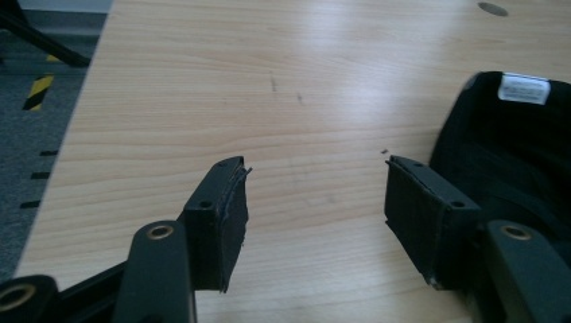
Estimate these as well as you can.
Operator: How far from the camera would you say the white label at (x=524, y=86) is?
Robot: 21.2 centimeters
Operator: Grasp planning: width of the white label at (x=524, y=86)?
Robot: 1.8 centimeters
